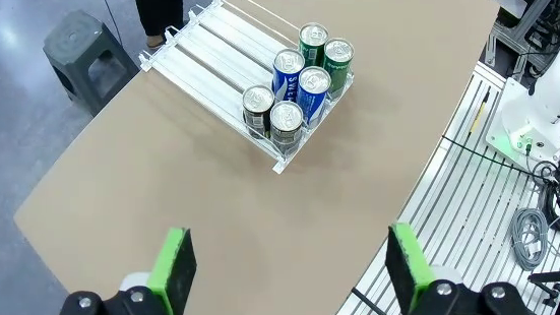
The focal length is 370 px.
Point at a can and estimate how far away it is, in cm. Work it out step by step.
Pixel: (313, 79)
Opposite edges: (298, 94), (325, 100)
Size in the image = sqrt((325 - 298)^2 + (100 - 94)^2) = 28 px
Real size: about 4.5 cm
Depth = focal length * real size / size in the image = 370 * 4.5 / 28 = 59.5 cm
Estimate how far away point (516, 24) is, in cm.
178.7
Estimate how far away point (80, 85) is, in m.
1.396
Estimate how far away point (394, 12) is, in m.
0.848
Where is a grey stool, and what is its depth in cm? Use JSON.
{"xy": [80, 42], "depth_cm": 133.3}
